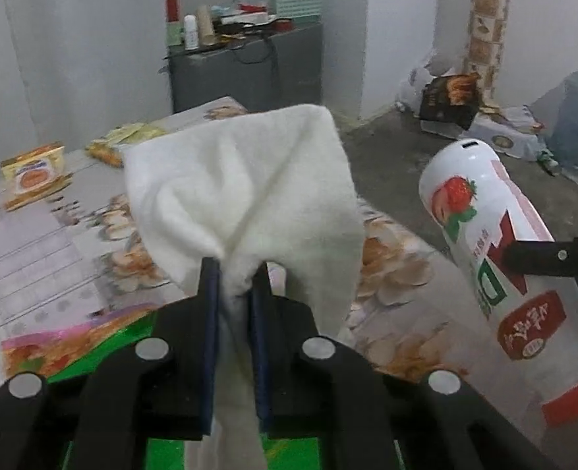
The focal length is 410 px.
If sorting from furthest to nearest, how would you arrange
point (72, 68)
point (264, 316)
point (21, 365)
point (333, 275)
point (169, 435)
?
point (72, 68) → point (21, 365) → point (333, 275) → point (264, 316) → point (169, 435)

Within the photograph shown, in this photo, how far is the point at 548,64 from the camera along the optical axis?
53.13 inches

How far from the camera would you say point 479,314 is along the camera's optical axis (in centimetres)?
34.4

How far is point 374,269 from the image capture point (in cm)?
38.7

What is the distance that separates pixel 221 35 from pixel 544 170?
4.259ft

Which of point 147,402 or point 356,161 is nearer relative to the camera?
point 147,402

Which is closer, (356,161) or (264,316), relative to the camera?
(264,316)

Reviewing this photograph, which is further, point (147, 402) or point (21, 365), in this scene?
point (21, 365)

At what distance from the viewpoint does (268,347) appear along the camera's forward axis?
0.271 ft

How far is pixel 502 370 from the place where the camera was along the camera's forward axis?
0.299 m

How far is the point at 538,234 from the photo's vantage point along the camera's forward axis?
0.183 metres

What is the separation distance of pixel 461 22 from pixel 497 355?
1.764 metres

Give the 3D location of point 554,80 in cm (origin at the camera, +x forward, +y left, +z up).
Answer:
(137.2, -116.1, 58.9)

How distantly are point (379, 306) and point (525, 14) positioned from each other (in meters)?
1.625

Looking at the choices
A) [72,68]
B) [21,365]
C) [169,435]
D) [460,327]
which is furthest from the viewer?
[72,68]

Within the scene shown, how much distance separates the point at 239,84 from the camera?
3.865ft

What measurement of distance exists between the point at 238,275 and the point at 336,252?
31 mm

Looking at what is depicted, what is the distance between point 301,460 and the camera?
243 mm

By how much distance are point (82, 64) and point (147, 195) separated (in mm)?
1025

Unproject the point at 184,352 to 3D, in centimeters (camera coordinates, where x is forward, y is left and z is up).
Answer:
(8.0, 2.1, -2.5)

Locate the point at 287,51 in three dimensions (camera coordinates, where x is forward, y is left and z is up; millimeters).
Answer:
(1252, -5, 605)

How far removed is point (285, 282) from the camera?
117 mm

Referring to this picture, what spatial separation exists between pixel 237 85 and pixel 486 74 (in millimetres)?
1040
